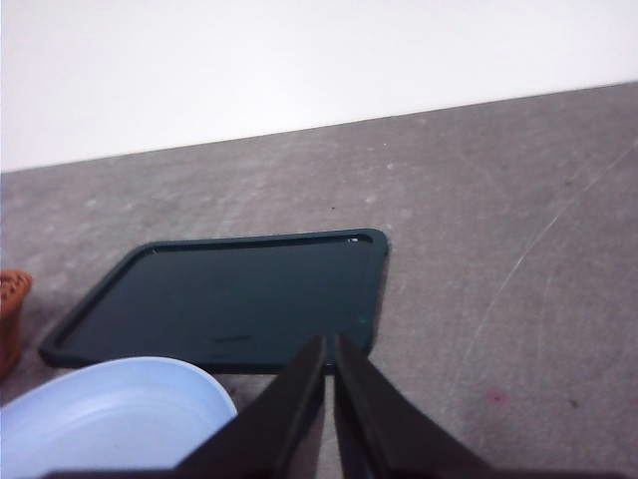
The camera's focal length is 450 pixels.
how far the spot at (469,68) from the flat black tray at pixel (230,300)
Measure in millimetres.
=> 493 mm
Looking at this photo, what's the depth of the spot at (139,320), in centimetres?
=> 36.2 cm
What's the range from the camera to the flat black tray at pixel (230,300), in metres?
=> 0.358 m
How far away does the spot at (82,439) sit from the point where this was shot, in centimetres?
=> 28.2 cm
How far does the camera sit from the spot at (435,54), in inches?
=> 25.2 in
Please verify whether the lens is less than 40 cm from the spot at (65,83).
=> no
